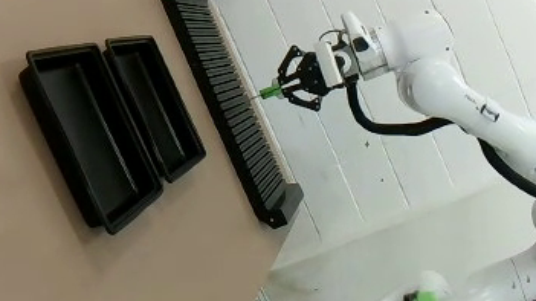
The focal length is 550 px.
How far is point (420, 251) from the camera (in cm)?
210.0
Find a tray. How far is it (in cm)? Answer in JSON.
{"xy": [92, 135], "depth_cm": 57.3}
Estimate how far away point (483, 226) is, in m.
2.010
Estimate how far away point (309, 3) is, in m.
2.056
